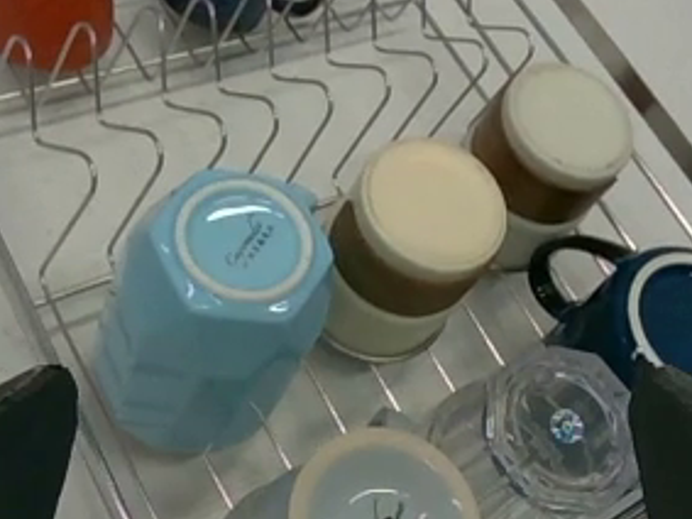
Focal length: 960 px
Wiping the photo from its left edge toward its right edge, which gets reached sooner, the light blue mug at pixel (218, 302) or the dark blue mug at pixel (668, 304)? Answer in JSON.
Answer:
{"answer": "the light blue mug"}
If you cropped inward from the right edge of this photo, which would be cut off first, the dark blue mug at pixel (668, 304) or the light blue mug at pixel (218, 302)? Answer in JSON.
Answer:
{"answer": "the dark blue mug"}
